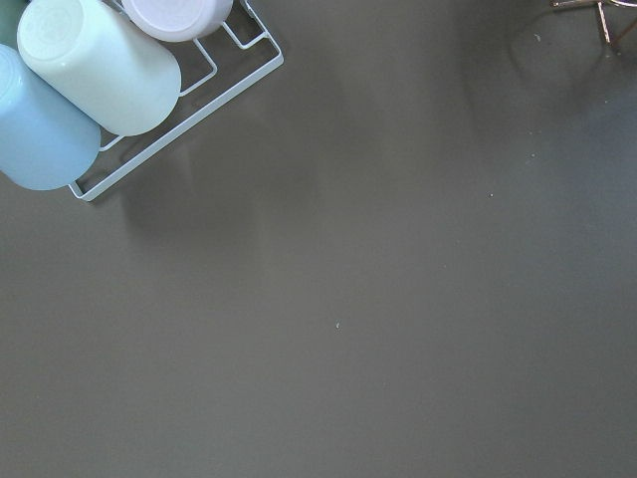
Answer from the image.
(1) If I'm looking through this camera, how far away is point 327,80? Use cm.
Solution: roughly 42.1 cm
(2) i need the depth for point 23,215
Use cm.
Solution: roughly 43.7 cm
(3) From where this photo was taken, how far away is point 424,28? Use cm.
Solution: roughly 41.7 cm
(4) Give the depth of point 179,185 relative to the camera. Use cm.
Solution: roughly 42.5 cm
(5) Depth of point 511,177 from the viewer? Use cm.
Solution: roughly 39.5 cm
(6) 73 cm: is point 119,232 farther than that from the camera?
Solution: no
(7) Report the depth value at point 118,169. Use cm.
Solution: roughly 42.4 cm
